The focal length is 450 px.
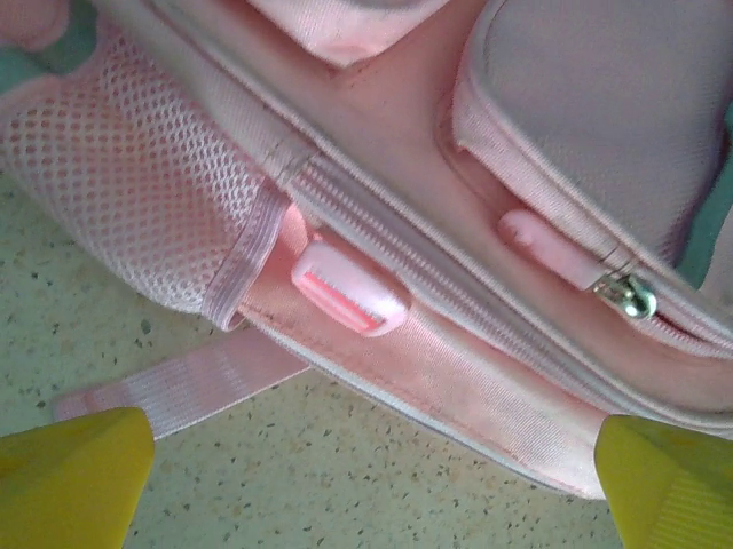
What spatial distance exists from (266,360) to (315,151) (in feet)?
0.334

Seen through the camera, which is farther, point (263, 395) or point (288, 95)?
point (263, 395)

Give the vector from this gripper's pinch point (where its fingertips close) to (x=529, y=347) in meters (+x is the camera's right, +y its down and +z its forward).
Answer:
(0.042, -0.015, 0.026)

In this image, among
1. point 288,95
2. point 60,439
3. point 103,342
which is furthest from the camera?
point 103,342

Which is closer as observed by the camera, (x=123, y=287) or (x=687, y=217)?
(x=687, y=217)

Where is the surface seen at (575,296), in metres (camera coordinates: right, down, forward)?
(0.060, 0.007, 0.128)

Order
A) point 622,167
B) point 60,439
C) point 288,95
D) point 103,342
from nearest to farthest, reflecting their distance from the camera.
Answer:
point 60,439
point 288,95
point 622,167
point 103,342

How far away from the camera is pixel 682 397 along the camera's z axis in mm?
139

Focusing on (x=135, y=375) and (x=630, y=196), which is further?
(x=135, y=375)

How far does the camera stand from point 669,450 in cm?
7.4

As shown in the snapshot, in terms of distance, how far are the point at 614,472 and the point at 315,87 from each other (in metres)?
0.110

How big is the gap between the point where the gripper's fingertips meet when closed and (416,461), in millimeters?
121

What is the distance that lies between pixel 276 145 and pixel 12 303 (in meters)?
0.122

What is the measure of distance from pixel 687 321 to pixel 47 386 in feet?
0.672

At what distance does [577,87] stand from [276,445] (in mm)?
167

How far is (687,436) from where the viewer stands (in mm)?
79

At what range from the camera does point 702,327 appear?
0.122 m

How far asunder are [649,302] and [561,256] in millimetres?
26

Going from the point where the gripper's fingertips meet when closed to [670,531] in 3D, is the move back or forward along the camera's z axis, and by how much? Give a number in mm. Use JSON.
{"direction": "back", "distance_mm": 22}

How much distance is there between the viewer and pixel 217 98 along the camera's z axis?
107 mm

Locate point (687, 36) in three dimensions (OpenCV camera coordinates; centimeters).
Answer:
(11.5, -8.5, 15.7)

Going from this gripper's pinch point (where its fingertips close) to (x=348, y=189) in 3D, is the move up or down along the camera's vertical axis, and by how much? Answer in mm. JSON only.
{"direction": "up", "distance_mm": 55}

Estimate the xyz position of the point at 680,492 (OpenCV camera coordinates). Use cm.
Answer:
(4.9, 3.4, 6.9)

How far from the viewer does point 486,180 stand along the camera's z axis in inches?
4.95

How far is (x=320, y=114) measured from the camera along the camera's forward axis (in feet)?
0.363

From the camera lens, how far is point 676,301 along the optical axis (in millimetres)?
119

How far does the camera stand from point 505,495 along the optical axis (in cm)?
21.5
